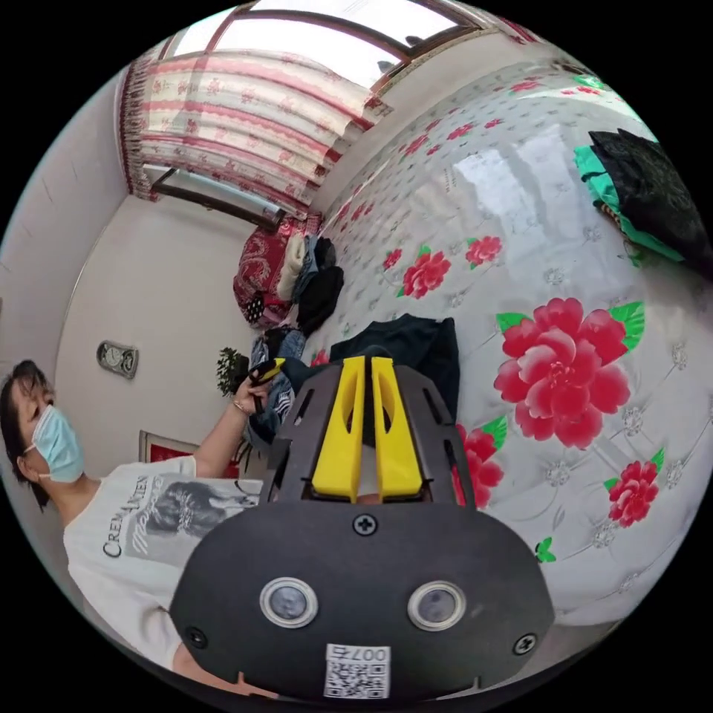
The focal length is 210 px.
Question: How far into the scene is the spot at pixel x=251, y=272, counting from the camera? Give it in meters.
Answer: The distance between the lens and the spot at pixel x=251, y=272 is 1.619 meters.

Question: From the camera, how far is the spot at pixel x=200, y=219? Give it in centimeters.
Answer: In camera coordinates, the spot at pixel x=200, y=219 has a depth of 163.5 centimeters.

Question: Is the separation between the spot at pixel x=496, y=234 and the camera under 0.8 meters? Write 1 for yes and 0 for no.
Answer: 1

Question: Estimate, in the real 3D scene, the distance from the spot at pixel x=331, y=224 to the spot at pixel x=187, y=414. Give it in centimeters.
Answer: The spot at pixel x=187, y=414 lies at a distance from the spot at pixel x=331, y=224 of about 228.4 centimeters.

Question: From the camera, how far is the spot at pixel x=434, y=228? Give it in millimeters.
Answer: The camera is separated from the spot at pixel x=434, y=228 by 484 millimeters.

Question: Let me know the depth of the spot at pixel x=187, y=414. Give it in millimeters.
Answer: In camera coordinates, the spot at pixel x=187, y=414 has a depth of 1674 millimeters.

